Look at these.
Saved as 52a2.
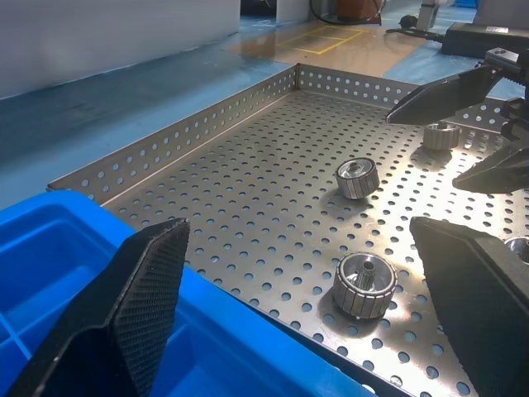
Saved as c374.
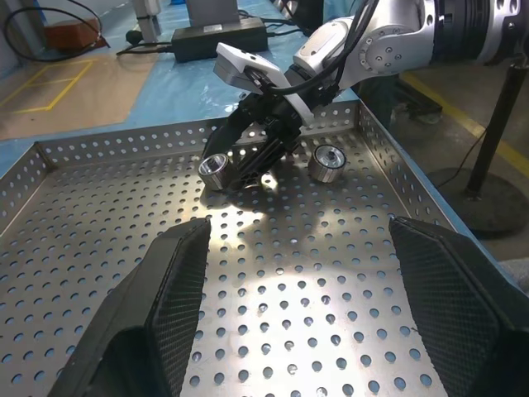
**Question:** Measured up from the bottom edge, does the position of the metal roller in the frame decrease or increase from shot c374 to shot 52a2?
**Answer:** decrease

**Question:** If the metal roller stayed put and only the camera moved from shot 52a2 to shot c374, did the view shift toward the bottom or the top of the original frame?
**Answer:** the bottom

